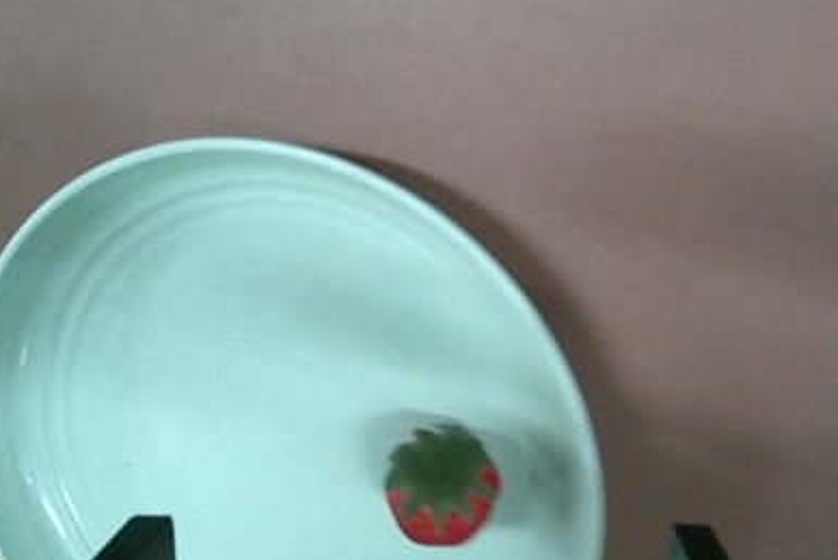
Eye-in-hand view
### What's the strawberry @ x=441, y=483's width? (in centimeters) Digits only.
3.0

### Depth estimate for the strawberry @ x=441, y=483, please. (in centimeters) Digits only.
22.3

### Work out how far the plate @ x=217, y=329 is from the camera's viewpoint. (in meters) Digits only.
0.258

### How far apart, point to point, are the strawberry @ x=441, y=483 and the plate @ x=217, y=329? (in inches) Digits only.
3.4

